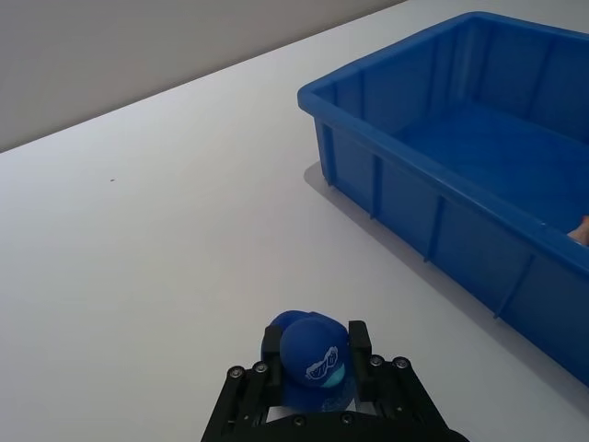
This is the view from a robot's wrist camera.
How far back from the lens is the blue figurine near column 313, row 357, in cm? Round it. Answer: About 16 centimeters
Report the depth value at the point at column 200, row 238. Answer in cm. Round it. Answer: About 26 centimeters
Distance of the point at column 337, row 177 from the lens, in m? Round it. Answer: About 0.26 meters
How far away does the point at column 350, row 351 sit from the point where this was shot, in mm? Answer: About 164 millimeters
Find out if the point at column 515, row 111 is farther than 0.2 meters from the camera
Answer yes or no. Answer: Yes
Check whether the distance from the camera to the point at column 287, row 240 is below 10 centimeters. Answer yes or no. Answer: No
